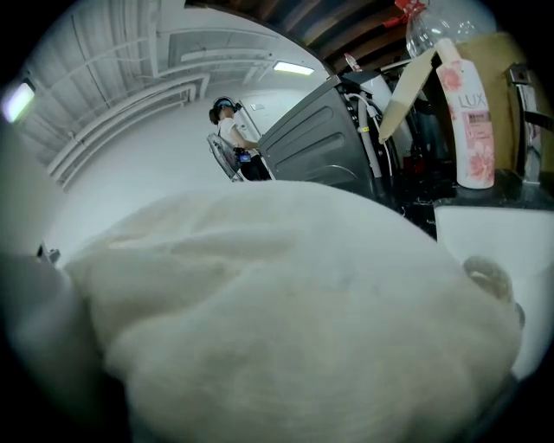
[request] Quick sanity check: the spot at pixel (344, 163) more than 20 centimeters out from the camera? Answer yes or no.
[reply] yes
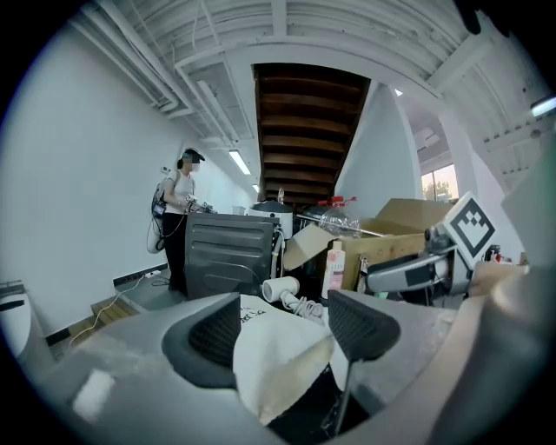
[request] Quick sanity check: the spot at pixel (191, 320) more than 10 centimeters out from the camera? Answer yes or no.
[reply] no
